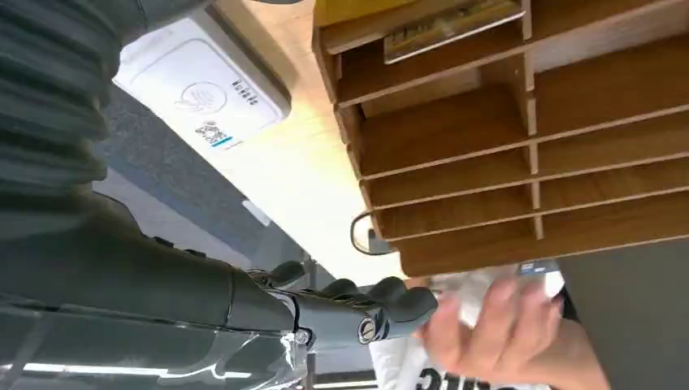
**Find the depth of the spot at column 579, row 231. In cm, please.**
22.8 centimeters.

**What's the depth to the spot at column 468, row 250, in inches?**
10.1 inches.

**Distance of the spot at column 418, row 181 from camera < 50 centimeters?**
Yes.

